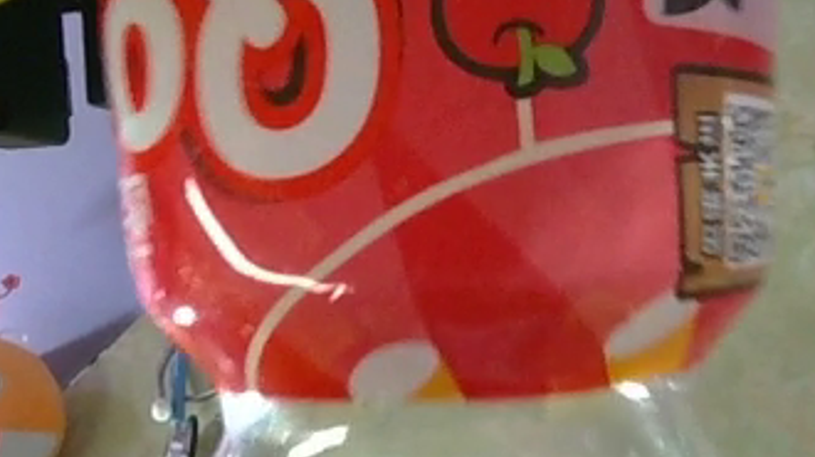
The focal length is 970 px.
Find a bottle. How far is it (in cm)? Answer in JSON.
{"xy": [438, 65], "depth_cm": 7.2}
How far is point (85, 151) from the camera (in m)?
0.66
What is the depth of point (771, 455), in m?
0.42
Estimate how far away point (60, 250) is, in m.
0.69
